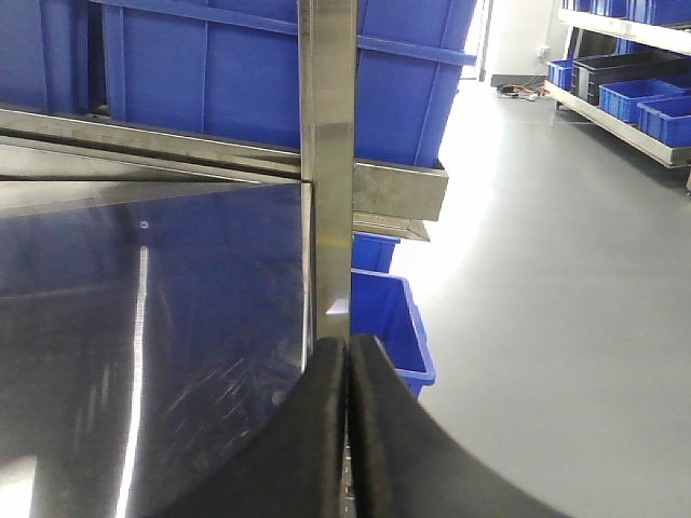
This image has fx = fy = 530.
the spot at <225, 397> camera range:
0.325 m.
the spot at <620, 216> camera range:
2.570 m.
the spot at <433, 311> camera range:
1.805 m.
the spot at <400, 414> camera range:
0.084 m.
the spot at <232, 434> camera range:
0.300 m.
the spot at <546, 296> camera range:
1.906 m.
